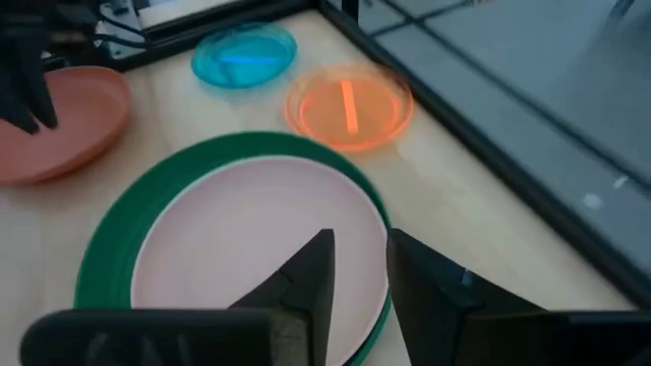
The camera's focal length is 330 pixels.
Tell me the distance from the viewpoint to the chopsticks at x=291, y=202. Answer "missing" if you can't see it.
missing
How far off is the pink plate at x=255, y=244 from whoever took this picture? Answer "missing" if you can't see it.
0.288 m.
